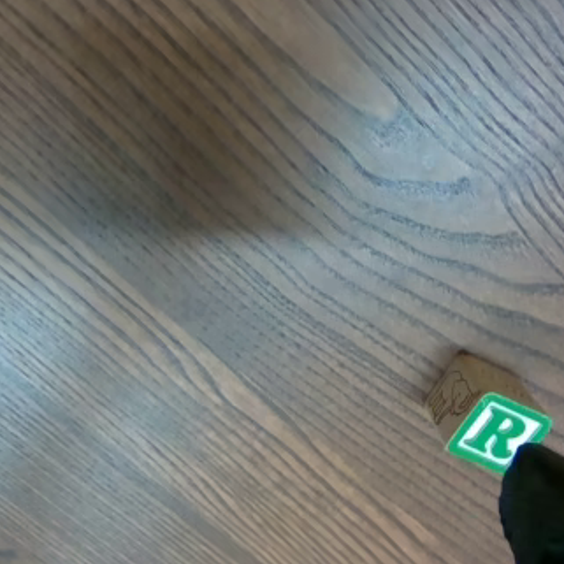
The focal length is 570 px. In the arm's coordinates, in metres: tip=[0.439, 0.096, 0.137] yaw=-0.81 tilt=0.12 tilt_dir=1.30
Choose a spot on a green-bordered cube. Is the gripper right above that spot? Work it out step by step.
Green-bordered cube: pixel (487, 415)
Spot straight below the gripper: (220, 234)
Gap right in the image ~ 0.103 m
Gap up in the image ~ -0.058 m
Image right, in the arm's axes = (cos(yaw), sin(yaw)) = (cos(-0.81), sin(-0.81)) = (0.689, -0.724)
Image up, in the arm's axes = (-sin(yaw), cos(yaw)) = (0.724, 0.689)
Move = gap right * image right + gap up * image up = 0.103 * (0.689, -0.724) + (-0.058) * (0.724, 0.689) = (0.029, -0.115) m
Target = tip + move = (0.439, 0.096) + (0.029, -0.115) = (0.468, -0.019) m
Distance to move = sqrt(0.029**2 + (-0.115)**2) = 0.119 m
Lined up (within 0.02 m)? 0.119 >= 0.02, so no
